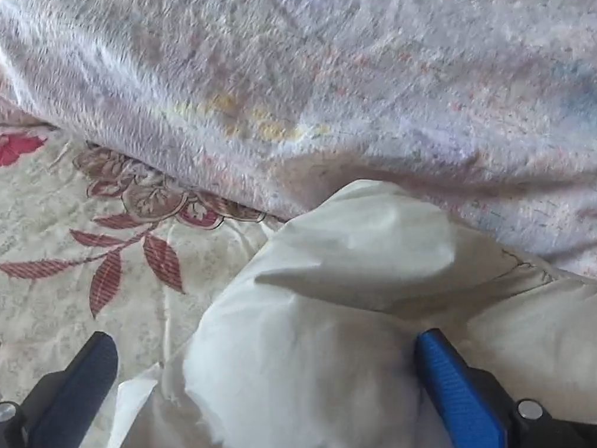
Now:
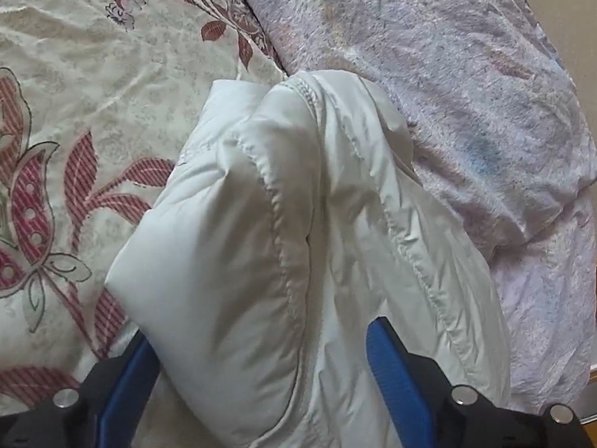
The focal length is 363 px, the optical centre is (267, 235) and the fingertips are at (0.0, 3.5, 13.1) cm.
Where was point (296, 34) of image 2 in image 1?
[226, 163]
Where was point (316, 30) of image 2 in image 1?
[231, 149]
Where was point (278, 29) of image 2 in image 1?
[202, 174]
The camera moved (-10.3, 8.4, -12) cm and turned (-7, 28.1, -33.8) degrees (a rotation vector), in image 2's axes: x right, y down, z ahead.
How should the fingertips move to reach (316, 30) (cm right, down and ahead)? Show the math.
Match in image 1: (231, 149)
Lens distortion: noticeable, but triangulation still works here
Without the rotation = (231, 149) rotated by (7, -28.1, 33.8) degrees = (117, 21)
Parallax in x = 117 - 316 = -199 px
Pixels from centre = 117 - 267 = -150 px
Depth = (focal length · move right - pixels from centre · move ahead) / parallax = (363 · (-10.3) - (-150) · (-12)) / (-199) = (-3738.9 - 1800) / (-199) = -5538.9 / (-199) = 27.8 cm
Right of the camera ≈ 4.3 cm
Down from the camera ≈ -17.9 cm
Offset = (right, down, depth) - fingertips = (4.3, -17.9, 27.8) - (0.0, 3.5, 13.1) = (4.3, -21.4, 14.7) cm
Would the fingertips close on that exact spot? no
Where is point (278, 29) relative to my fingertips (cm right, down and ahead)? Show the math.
Match in image 1: (202, 174)
Lens distortion: noticeable, but triangulation still works here
Without the rotation = (202, 174) rotated by (7, -28.1, 33.8) degrees = (65, 18)
Parallax in x = 65 - 278 = -213 px
Pixels from centre = 65 - 267 = -202 px
Depth = (focal length · move right - pixels from centre · move ahead) / parallax = (363 · (-10.3) - (-202) · (-12)) / (-213) = (-3738.9 - 2424) / (-213) = -6162.9 / (-213) = 28.9 cm
Right of the camera ≈ 1.0 cm
Down from the camera ≈ -18.6 cm
Offset = (right, down, depth) - fingertips = (1.0, -18.6, 28.9) - (0.0, 3.5, 13.1) = (1.0, -22.1, 15.8) cm
Would the fingertips close on that exact spot? no
